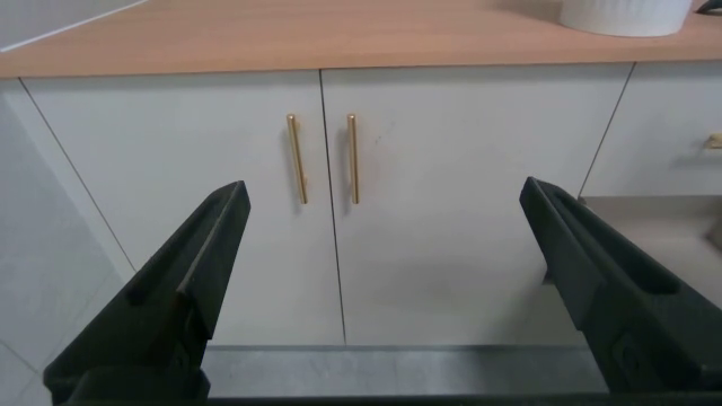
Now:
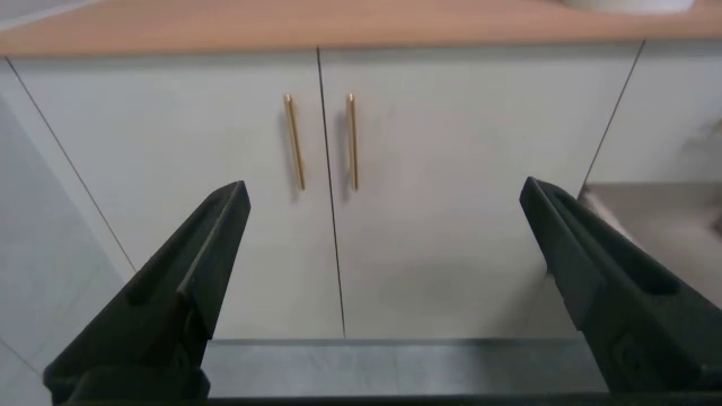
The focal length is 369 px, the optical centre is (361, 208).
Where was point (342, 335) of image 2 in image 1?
[342, 339]
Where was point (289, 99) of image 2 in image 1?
[292, 118]
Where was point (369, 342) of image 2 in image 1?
[369, 347]
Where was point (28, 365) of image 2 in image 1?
[38, 373]
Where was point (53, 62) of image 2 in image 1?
[64, 81]
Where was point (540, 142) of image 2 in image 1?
[536, 157]
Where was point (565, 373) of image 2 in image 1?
[562, 379]
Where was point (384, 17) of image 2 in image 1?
[384, 38]
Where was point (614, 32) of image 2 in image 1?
[606, 54]
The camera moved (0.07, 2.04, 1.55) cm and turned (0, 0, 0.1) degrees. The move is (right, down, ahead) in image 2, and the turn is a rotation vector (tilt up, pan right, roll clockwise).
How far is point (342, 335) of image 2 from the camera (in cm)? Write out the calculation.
In image 1: (342, 339)
Lens distortion: small
Corrected for the turn = (342, 339) rotated by (0, 0, -0.1) degrees = (342, 339)
Parallax in y = 339 − 335 = 4 px, too small to triangulate
Depth by eye ≈ 85.6 cm
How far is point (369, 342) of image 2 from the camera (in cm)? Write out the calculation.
In image 1: (369, 347)
Lens distortion: small
Corrected for the turn = (369, 347) rotated by (0, 0, -0.1) degrees = (369, 347)
Parallax in y = 347 − 342 = 5 px, too small to triangulate
Depth by eye ≈ 93.8 cm
